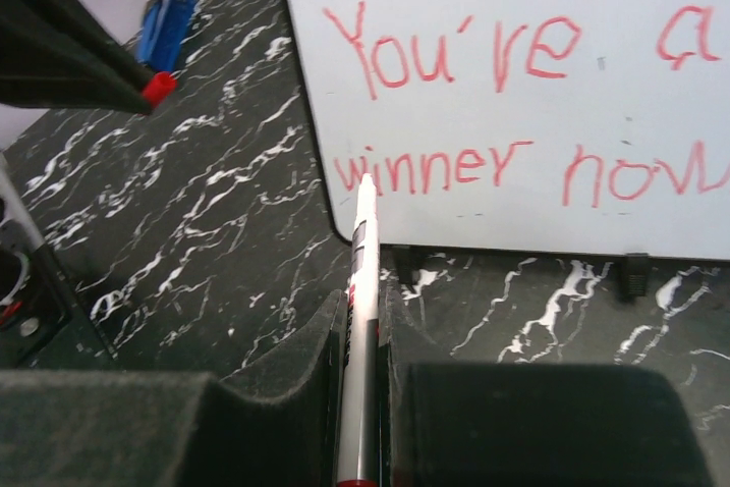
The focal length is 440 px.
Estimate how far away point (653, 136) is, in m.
0.25
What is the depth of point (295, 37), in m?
0.29
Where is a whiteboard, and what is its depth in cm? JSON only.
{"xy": [559, 124], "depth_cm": 26.2}
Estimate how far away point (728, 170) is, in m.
0.24
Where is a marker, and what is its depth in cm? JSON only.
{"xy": [358, 469], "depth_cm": 9.2}
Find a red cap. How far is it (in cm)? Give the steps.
Location: (160, 87)
Endpoints: (146, 99), (172, 74)
Span in pixels = √((172 - 146)² + (99 - 74)²) = 36 px
Actual span ≈ 2.3 cm
Depth = focal length · actual span / span in pixels = 440 · 2.3 / 36 = 28.1 cm
